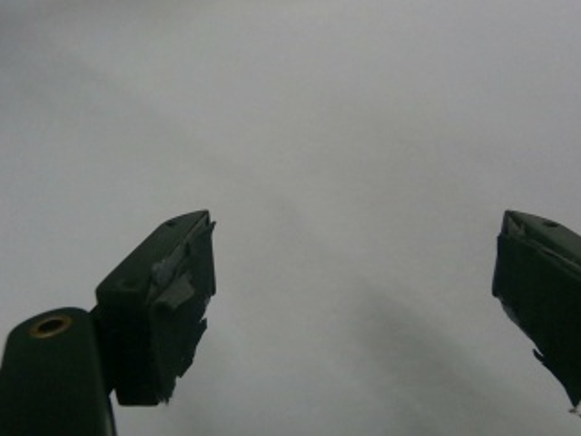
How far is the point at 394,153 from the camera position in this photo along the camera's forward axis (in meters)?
0.181

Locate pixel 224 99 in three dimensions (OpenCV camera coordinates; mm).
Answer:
(-36, -65, 218)

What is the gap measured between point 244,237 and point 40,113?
15.4cm

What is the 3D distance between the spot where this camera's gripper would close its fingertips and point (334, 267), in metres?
0.049

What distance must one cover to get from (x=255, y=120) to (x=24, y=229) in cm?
12.2

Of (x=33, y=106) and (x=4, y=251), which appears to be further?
(x=33, y=106)

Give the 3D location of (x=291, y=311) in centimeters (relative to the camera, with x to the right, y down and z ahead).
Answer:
(0.1, 3.6, 15.3)

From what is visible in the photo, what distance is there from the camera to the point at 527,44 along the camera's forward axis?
20.2 centimetres

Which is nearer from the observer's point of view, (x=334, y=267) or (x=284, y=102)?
(x=334, y=267)

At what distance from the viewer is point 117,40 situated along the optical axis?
260 mm

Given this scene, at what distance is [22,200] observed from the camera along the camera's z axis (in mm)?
205

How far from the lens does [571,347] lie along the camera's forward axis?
6.9 cm

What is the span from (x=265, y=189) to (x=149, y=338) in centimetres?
12.0

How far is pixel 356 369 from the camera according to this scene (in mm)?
138

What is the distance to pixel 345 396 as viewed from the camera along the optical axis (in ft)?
0.440

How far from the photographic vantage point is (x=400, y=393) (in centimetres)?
13.1

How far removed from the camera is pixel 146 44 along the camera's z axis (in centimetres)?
25.4

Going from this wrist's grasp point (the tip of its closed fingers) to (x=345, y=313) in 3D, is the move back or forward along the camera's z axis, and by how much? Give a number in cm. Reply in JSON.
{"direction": "forward", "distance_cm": 3.7}

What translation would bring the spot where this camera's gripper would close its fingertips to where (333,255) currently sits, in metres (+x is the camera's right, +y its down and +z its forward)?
(0.001, 0.009, 0.050)

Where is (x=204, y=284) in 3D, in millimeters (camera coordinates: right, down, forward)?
(-20, 15, 92)

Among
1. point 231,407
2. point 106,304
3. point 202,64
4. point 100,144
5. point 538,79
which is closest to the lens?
point 106,304

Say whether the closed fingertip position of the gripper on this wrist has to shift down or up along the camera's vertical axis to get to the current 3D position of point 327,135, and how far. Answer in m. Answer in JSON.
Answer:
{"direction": "up", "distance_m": 0.047}

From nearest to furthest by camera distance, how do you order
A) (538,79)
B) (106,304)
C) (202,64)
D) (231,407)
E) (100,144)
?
(106,304)
(231,407)
(538,79)
(100,144)
(202,64)

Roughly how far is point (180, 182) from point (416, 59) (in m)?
0.141

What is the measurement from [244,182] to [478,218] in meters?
0.105

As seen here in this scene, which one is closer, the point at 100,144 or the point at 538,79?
the point at 538,79

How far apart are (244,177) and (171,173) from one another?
3.7 cm
